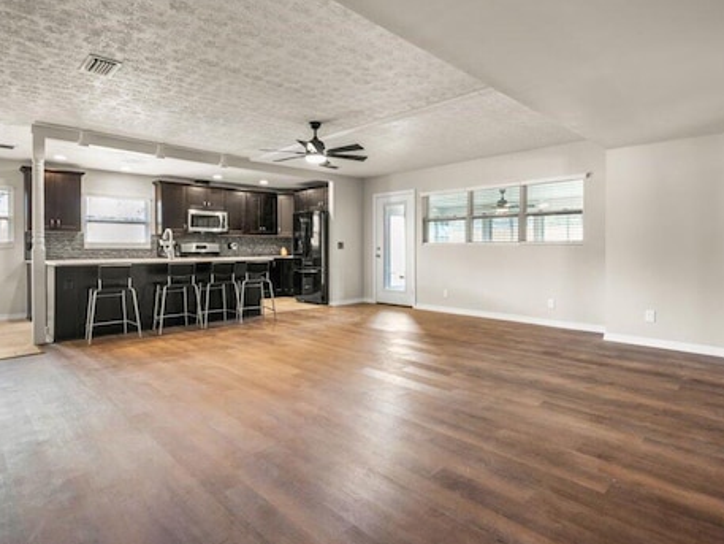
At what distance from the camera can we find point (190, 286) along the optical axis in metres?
6.33

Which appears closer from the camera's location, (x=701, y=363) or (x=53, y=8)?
(x=53, y=8)

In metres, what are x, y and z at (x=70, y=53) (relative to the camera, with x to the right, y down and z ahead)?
(-2.16, -1.64, 3.15)

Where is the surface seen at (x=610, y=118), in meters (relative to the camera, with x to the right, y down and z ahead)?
(2.33, -1.44, 3.76)

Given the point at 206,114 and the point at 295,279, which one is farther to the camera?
the point at 295,279

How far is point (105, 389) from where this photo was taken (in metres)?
3.62

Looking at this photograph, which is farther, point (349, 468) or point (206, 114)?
point (206, 114)

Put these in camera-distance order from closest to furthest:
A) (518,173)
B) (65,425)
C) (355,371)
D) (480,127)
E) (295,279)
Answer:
1. (65,425)
2. (355,371)
3. (480,127)
4. (518,173)
5. (295,279)

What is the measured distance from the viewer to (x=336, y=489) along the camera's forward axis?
6.91 ft

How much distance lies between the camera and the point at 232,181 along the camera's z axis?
30.1 ft

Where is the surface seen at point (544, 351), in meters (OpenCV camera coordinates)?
(2.03, 0.86, 4.65)

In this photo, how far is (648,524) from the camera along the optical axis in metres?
1.80

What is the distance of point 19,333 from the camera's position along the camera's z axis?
6063 millimetres

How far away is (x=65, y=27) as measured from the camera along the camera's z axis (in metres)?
2.77

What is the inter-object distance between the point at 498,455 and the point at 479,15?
2.36 metres

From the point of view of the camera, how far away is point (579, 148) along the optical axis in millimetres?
5645

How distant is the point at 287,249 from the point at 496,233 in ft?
18.5

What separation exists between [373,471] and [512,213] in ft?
17.1

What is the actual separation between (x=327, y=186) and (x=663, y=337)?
6279mm

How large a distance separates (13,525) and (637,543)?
8.38ft

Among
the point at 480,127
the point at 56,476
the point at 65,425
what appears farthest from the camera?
the point at 480,127

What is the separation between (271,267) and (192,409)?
700 cm

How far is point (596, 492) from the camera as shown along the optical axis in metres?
2.03
